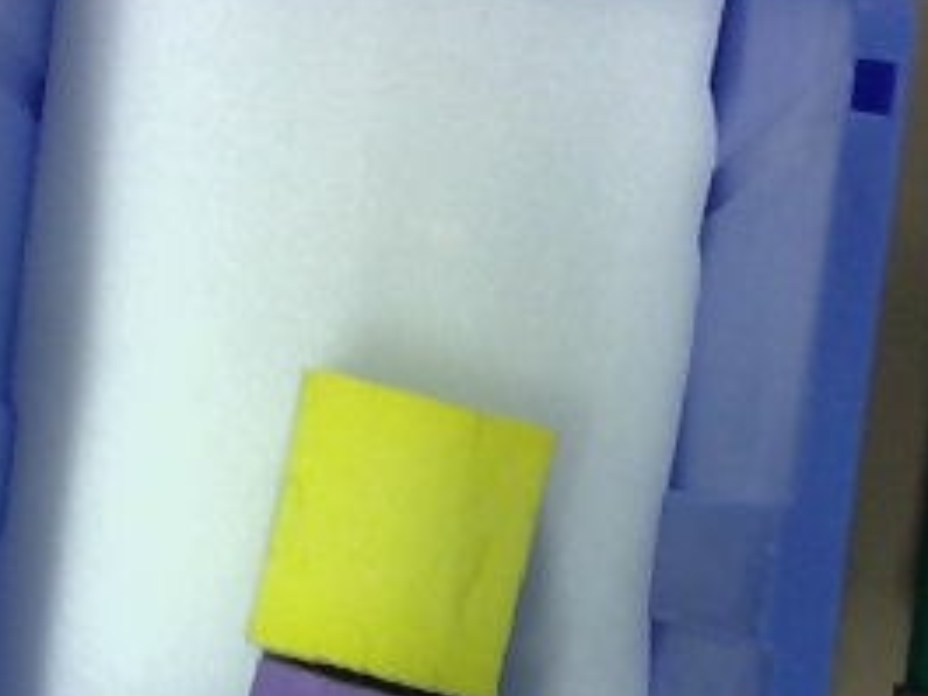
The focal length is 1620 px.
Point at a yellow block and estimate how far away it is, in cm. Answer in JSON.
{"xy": [407, 498], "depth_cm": 36.4}
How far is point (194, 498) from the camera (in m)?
0.417
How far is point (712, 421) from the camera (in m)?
0.385
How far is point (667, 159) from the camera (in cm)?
41.8
